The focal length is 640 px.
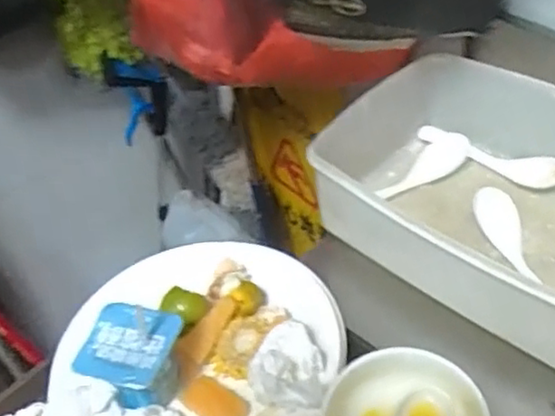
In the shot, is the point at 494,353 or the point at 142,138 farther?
the point at 142,138

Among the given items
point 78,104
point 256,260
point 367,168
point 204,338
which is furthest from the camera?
point 78,104

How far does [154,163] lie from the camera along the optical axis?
122.7 centimetres

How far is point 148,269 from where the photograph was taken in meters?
0.60

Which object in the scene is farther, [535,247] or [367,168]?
[367,168]

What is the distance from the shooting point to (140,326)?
0.48m

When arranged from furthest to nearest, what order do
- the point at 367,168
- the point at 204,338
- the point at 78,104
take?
the point at 78,104 > the point at 367,168 > the point at 204,338

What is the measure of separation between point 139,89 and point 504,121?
0.62 meters

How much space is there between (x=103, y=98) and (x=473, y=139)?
25.42 inches

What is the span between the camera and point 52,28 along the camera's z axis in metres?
0.93

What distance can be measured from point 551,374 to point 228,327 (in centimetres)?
27.0

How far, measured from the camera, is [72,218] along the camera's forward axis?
128.6cm

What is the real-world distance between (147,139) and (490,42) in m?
0.72

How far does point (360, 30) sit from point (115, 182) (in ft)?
2.50

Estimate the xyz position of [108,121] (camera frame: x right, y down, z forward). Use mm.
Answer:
(-289, -148, 1137)

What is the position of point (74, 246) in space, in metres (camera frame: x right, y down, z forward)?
(-0.404, 0.077, 1.329)

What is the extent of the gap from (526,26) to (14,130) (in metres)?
0.87

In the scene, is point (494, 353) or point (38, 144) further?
point (38, 144)

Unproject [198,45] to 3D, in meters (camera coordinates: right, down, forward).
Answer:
(-0.087, -0.181, 0.728)

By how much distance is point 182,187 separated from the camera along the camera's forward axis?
4.168 feet

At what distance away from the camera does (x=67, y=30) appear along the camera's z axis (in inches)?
35.77

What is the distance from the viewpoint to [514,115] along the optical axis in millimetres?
655

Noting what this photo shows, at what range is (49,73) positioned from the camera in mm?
1032
